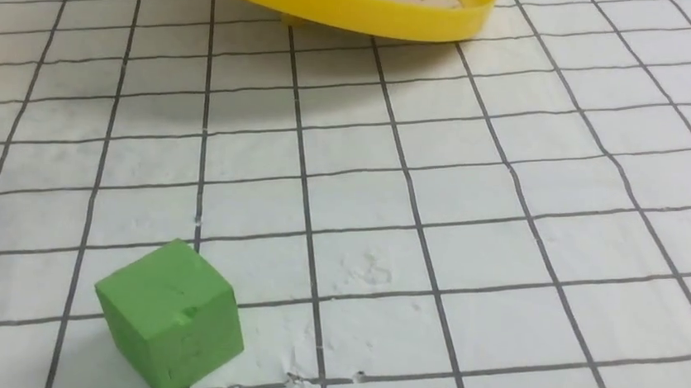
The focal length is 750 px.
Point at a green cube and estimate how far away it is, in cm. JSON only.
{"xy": [168, 300], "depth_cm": 24.4}
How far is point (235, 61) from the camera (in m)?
0.427
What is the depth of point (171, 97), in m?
0.400
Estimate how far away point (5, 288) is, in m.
0.299
